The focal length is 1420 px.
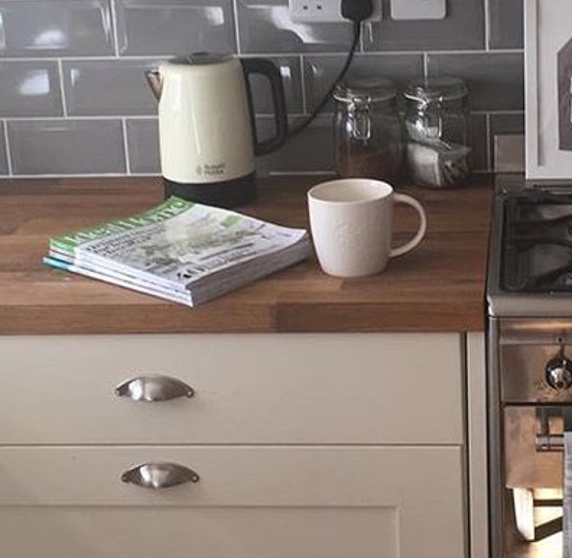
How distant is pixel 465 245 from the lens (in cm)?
195

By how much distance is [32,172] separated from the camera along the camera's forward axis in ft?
7.96

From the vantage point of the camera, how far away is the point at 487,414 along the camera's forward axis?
1.81 m

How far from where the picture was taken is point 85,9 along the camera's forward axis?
2325mm

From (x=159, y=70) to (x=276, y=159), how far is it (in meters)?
0.32

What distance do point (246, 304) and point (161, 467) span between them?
0.27 meters

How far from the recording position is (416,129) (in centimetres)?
222

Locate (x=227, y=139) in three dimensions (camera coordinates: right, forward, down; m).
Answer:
(-0.09, 2.11, -0.21)

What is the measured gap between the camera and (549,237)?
196 cm

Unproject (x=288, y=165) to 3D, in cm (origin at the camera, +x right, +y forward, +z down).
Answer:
(0, 237, -19)

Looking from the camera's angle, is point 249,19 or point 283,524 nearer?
point 283,524

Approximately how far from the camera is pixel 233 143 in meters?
2.12

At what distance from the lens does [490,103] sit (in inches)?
90.2

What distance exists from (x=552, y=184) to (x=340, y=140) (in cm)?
34

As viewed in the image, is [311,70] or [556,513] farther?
[311,70]

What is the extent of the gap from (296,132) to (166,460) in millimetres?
671

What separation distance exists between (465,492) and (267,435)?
0.88ft

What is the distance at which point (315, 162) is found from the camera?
2.36 meters

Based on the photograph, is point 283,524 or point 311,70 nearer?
point 283,524

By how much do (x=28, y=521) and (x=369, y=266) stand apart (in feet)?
1.90

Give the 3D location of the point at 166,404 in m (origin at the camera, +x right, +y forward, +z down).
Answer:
(-0.15, 1.85, 0.16)
